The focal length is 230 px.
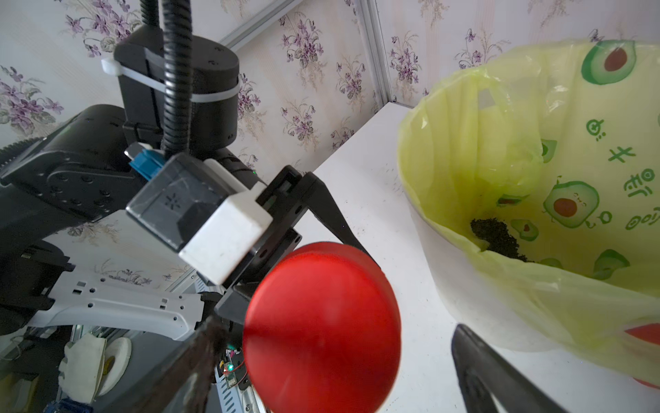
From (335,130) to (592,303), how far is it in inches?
30.12

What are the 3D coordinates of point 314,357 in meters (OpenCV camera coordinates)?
(-0.007, 0.058, 0.095)

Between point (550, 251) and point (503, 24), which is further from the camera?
point (503, 24)

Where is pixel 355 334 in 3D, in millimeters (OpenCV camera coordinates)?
(10, 49, 94)

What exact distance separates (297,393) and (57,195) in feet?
0.724

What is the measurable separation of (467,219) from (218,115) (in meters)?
0.434

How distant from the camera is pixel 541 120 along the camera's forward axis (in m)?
0.277

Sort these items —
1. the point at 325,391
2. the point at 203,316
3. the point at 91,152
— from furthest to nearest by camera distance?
1. the point at 203,316
2. the point at 91,152
3. the point at 325,391

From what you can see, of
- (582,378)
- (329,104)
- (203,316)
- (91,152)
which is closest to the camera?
(91,152)

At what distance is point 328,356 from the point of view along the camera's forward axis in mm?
94

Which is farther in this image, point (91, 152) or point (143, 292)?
point (143, 292)

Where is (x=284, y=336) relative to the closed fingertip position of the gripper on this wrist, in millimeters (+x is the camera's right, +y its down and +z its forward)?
(-20, 0, 1)

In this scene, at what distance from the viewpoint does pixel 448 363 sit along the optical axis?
37.1 cm

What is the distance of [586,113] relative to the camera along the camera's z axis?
10.39 inches

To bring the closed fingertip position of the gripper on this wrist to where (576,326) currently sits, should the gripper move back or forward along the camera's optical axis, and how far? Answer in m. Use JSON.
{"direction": "forward", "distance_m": 0.039}

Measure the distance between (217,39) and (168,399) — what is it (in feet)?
2.120

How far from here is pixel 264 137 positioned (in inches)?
27.11

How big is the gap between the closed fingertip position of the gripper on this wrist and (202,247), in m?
0.066

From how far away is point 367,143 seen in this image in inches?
29.47

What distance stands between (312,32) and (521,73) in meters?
0.550

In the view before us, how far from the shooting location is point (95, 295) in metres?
0.312

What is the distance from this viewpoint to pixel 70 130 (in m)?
0.170

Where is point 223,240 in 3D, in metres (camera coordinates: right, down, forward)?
(-0.048, 0.014, 0.101)

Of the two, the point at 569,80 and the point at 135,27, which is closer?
the point at 569,80

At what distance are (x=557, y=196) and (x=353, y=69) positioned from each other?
2.086 feet

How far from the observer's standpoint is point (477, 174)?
35.9 centimetres

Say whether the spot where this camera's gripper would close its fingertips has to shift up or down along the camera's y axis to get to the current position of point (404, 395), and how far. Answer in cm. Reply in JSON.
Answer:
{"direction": "down", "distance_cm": 23.3}
